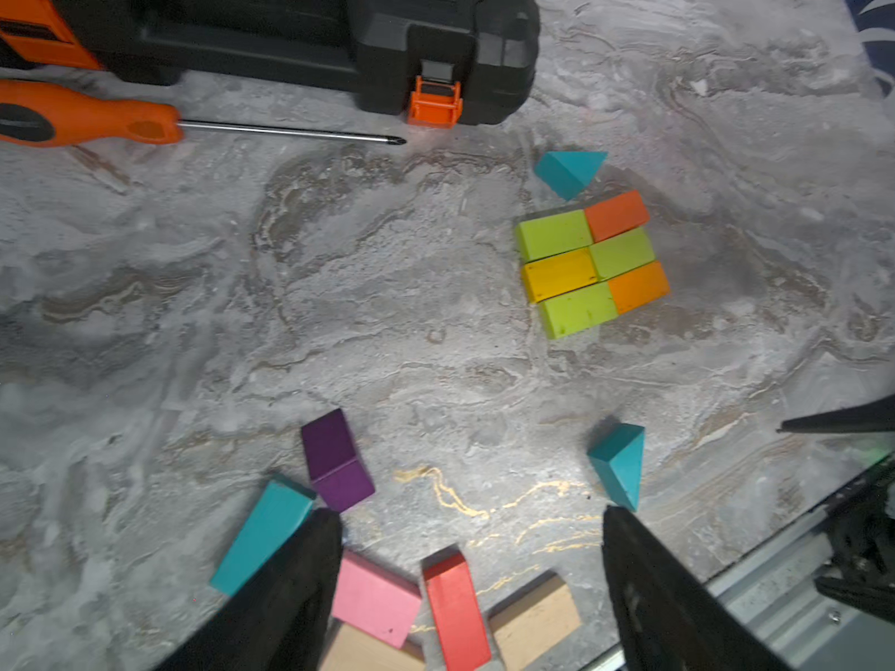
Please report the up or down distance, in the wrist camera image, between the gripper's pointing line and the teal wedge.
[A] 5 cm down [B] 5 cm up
[B] 5 cm up
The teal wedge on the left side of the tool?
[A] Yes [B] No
[B] No
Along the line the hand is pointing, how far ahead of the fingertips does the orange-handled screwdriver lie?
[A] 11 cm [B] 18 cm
[B] 18 cm
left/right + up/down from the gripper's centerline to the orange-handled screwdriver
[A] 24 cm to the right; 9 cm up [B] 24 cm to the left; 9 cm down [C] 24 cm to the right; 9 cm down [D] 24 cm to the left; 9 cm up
[D] 24 cm to the left; 9 cm up
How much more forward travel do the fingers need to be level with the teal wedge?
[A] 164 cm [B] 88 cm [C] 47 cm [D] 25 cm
[D] 25 cm
